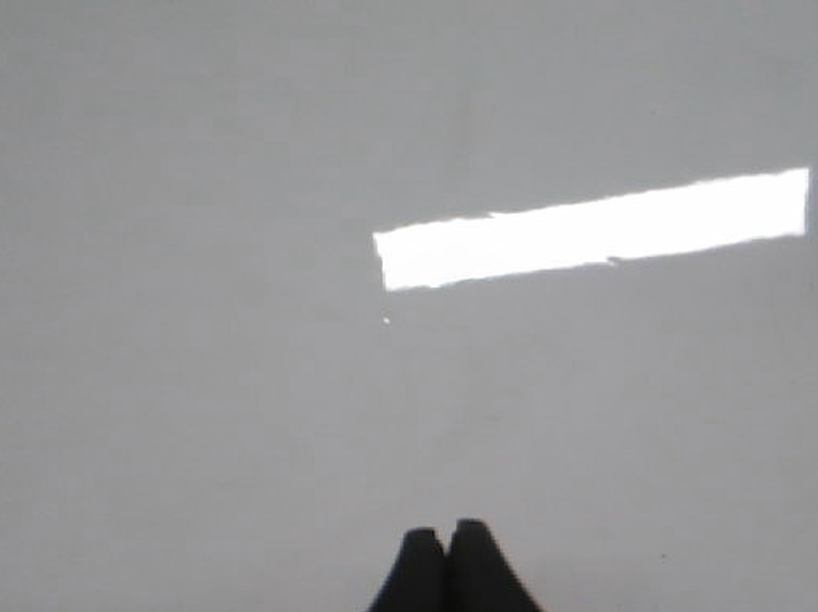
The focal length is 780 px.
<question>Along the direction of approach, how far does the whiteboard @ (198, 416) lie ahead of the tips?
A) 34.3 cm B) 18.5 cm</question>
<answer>B</answer>
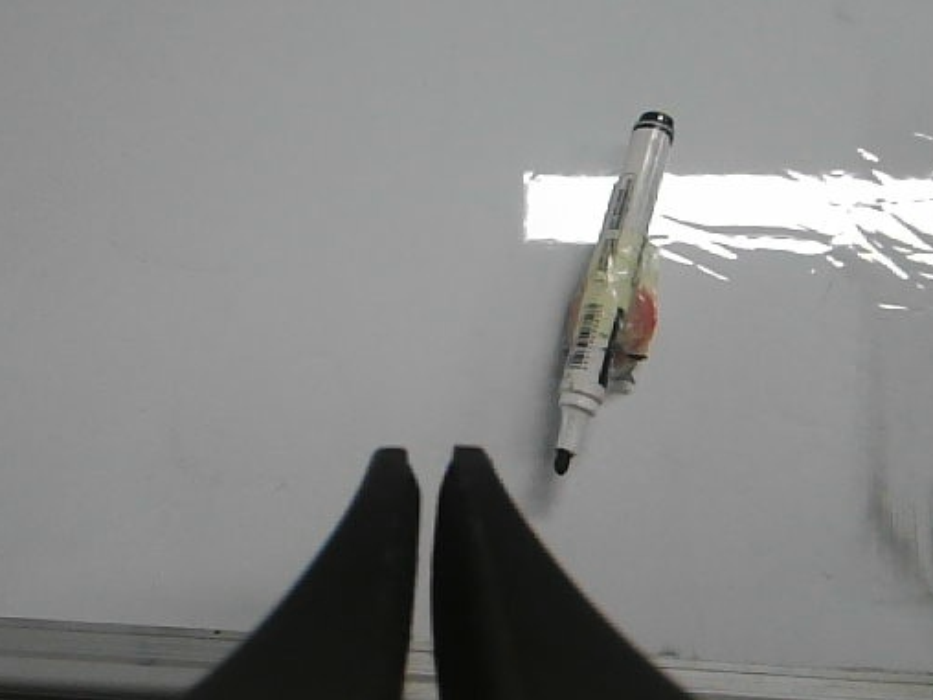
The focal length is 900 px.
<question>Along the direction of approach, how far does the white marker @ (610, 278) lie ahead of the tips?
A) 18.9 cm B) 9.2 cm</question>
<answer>A</answer>
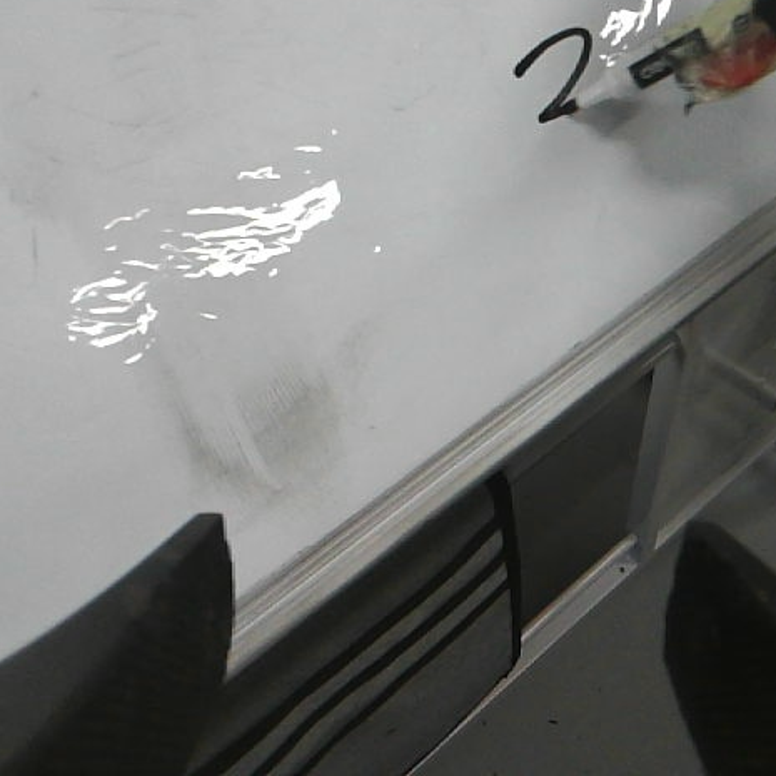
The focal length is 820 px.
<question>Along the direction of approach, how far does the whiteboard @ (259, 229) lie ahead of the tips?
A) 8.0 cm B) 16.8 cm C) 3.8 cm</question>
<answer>B</answer>
